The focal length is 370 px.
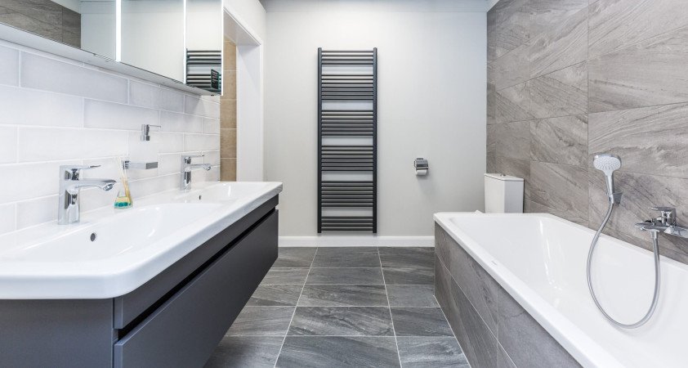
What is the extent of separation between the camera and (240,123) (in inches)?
139

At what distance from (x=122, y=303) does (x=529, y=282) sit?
2164 millimetres

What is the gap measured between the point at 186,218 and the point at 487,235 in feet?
6.07

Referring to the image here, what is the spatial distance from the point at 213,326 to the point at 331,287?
157 centimetres

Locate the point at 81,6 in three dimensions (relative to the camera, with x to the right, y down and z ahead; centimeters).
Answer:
(-85, -57, 119)

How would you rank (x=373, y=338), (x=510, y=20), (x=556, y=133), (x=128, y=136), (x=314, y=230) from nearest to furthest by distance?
(x=128, y=136)
(x=373, y=338)
(x=556, y=133)
(x=510, y=20)
(x=314, y=230)

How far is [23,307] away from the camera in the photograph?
2.35ft

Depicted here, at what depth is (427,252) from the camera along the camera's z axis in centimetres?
361

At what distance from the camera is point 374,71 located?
363 centimetres

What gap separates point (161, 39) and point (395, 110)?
96.4 inches

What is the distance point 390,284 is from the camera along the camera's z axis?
2.80m

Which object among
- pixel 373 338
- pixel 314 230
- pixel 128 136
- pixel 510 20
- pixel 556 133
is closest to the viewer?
pixel 128 136

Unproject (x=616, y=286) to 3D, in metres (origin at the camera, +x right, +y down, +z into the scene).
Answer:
(1.27, 0.48, 1.71)

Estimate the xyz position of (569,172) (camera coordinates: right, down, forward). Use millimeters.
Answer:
(1420, -75, 2328)

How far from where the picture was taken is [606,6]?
1.97 meters

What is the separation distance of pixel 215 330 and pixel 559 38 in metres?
2.62

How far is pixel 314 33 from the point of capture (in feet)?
12.1

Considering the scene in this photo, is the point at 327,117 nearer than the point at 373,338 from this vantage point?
No

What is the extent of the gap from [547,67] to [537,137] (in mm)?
494

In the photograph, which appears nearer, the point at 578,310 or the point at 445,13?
the point at 578,310

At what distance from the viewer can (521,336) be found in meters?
1.21

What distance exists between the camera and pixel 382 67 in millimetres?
3699

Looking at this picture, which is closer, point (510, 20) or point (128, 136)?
point (128, 136)
